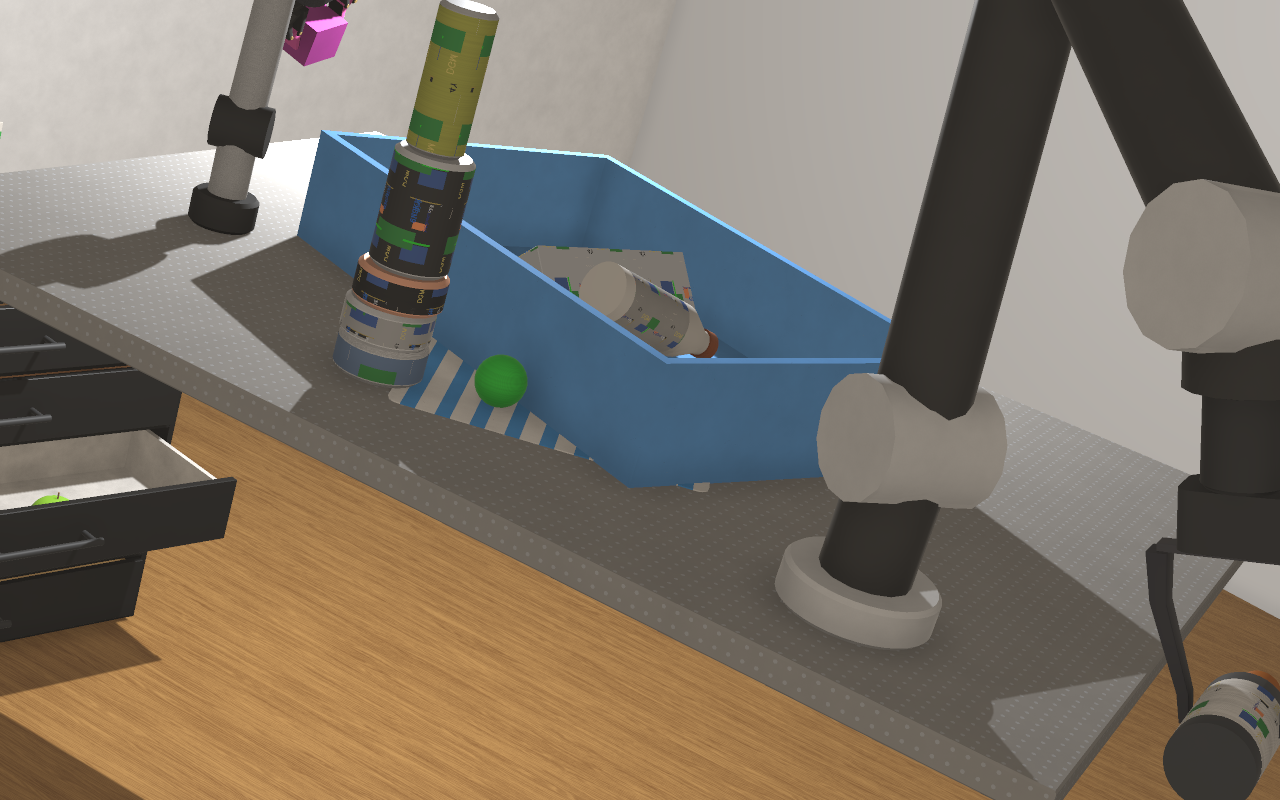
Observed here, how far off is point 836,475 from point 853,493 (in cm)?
2.7

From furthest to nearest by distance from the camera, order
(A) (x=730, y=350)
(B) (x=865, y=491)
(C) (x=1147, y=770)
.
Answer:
(C) (x=1147, y=770), (A) (x=730, y=350), (B) (x=865, y=491)

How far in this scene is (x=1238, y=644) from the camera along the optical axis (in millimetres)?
4449

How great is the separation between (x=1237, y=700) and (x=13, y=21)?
343.3 cm

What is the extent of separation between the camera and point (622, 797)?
3116 mm

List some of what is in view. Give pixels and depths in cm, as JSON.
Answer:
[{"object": "bottle", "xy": [647, 311], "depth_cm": 188.3}]

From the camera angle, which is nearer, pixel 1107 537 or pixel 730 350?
pixel 1107 537

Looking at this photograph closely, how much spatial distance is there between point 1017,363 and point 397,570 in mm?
2032

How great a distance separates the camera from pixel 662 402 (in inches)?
68.47

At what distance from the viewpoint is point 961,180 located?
4.971ft

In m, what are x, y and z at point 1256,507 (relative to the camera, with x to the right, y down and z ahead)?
(0.378, 0.066, 1.228)

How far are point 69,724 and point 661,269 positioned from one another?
4.232ft

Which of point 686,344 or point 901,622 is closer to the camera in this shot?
point 901,622

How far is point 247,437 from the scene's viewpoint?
3990mm

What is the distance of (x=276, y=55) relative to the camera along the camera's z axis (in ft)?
6.829

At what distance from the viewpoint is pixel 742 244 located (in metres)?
2.203

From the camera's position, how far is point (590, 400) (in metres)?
1.798

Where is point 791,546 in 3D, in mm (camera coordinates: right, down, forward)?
(125, 120, 1647)
